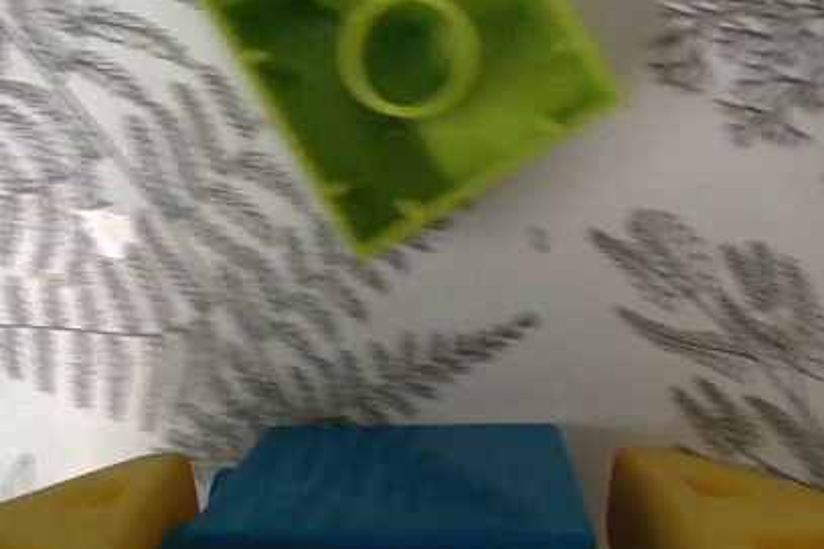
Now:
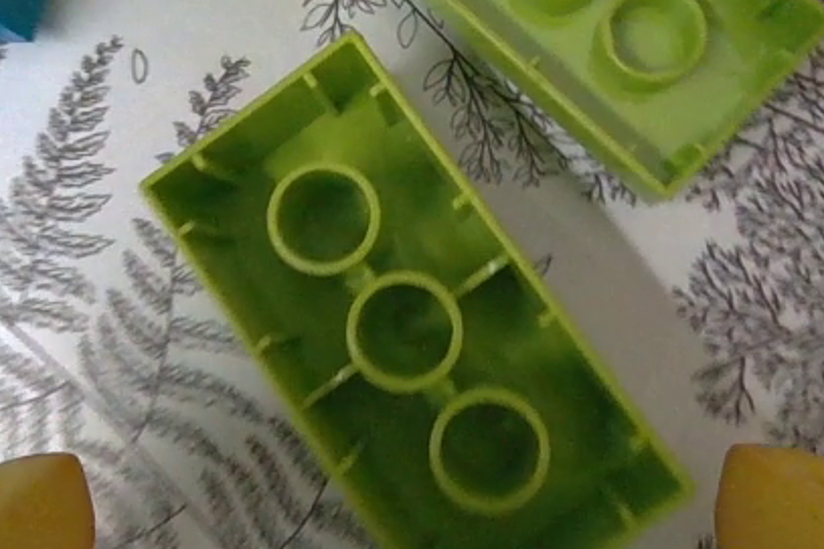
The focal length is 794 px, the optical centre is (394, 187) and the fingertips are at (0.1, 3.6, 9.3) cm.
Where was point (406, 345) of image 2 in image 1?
out of view
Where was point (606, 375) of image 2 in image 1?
out of view
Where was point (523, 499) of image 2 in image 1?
[438, 100]
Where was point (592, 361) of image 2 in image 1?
out of view
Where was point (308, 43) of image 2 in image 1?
out of view
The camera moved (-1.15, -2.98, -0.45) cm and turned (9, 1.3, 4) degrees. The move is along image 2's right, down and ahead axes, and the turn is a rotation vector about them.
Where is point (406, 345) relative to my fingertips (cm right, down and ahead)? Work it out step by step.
Match in image 1: out of view, so can't triangulate
Estimated depth ≈ 10.3 cm
Right of the camera = (x - centre x) * depth / focal length = (406 - 394) * 10.3 / 794 = 0.2 cm
Down from the camera = (y - centre y) * depth / focal length = (345 - 187) * 10.3 / 794 = 2.0 cm
Offset = (right, down, depth) - fingertips = (0.2, 2.0, 10.3) - (0.1, 3.6, 9.3) = (0.1, -1.6, 1.0) cm
Between the fingers? no
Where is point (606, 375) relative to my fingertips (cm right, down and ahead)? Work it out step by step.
Match in image 1: out of view, so can't triangulate
Estimated depth ≈ 8.5 cm
Right of the camera = (x - centre x) * depth / focal length = (606 - 394) * 8.5 / 794 = 2.3 cm
Down from the camera = (y - centre y) * depth / focal length = (375 - 187) * 8.5 / 794 = 2.0 cm
Offset = (right, down, depth) - fingertips = (2.3, 2.0, 8.5) - (0.1, 3.6, 9.3) = (2.2, -1.6, -0.8) cm
Between the fingers? maybe
